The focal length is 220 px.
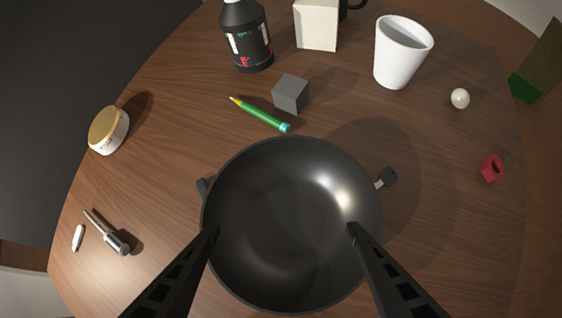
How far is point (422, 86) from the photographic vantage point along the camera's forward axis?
26.2 centimetres

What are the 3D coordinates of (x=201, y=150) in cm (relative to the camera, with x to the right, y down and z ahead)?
(-10.2, -1.1, 26.5)

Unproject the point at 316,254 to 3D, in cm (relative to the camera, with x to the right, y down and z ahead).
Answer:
(3.5, 9.3, 19.7)

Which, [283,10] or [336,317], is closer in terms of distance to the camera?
[336,317]

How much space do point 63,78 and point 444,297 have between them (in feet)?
2.345

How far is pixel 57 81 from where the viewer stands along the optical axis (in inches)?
10.07

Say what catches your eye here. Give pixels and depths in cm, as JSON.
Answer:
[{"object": "bottle", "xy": [247, 35], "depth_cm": 24.1}, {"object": "screwdriver", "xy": [111, 238], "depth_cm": 21.2}, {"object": "nut", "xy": [488, 169], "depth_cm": 18.7}, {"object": "cube", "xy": [291, 94], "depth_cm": 24.0}, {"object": "key", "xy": [386, 177], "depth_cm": 21.8}, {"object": "marker", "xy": [263, 115], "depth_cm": 25.9}]

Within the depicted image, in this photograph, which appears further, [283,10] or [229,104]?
[283,10]

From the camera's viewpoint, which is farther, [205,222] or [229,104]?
[229,104]

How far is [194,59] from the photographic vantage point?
0.344 m

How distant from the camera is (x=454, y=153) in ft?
0.715

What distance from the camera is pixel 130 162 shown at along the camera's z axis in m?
0.276

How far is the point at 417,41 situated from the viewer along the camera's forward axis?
219 mm

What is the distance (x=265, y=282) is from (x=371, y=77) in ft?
0.947

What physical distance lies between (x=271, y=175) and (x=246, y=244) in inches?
2.97

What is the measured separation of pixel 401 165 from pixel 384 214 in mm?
61

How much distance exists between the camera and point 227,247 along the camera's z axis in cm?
19.3

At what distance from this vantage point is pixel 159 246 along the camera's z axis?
22.2cm
